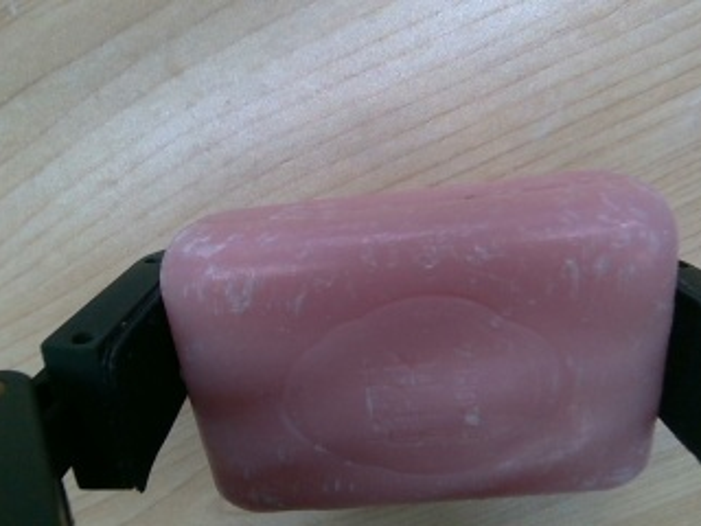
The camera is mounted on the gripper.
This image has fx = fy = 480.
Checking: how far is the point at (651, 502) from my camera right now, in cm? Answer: 12.8 cm.
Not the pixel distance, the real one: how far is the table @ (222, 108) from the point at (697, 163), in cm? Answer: It's about 11.7 cm.
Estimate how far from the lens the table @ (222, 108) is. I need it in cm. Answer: Its depth is about 11.5 cm.
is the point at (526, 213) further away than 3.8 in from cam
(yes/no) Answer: no
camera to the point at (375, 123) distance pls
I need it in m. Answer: I'd say 0.115 m.
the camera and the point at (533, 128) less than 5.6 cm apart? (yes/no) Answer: no
